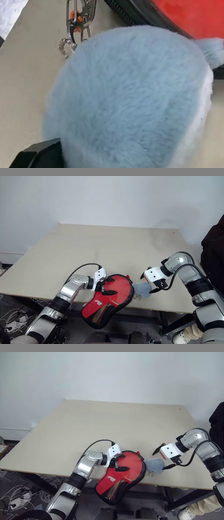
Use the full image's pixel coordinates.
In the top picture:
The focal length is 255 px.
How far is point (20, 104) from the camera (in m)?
0.142
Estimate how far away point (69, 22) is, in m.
0.146
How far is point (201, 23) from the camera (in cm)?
15.2
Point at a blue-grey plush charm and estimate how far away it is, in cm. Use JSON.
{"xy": [129, 110], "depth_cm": 8.5}
